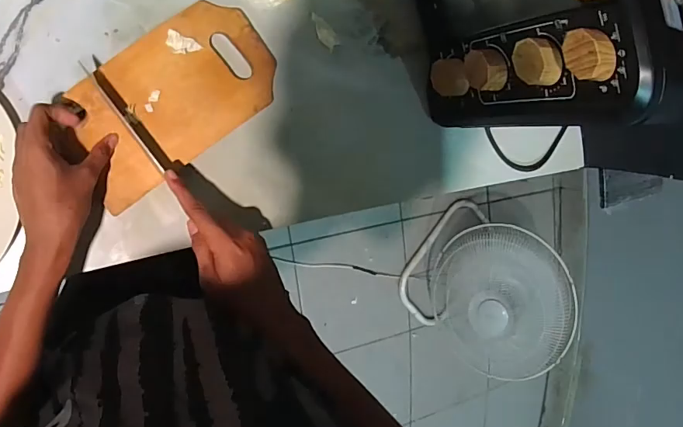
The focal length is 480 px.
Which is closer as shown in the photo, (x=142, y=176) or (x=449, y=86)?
(x=142, y=176)

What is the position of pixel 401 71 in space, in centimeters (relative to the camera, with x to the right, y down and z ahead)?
(8.1, -17.4, 57.3)

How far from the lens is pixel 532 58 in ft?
1.25

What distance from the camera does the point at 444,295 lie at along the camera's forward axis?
1.57 m

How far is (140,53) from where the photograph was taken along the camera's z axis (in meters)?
0.43

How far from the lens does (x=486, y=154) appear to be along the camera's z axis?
63.5cm

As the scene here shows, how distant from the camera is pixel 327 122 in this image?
1.770 ft

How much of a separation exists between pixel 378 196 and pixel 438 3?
0.24 meters

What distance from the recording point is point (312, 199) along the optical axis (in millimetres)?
547

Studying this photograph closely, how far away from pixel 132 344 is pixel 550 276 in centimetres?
125.7

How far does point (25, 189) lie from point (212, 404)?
0.803 feet

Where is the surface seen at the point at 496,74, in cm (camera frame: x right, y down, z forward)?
(16.0, -13.7, 44.4)

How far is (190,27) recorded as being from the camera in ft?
1.48

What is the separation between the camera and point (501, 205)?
6.332 ft

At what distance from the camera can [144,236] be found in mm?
464

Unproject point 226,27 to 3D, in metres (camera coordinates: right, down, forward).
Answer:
(-0.108, -0.199, 0.468)

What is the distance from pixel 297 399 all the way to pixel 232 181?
0.26 meters

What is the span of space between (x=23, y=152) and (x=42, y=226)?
72mm

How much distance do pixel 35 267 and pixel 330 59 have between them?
15.00 inches
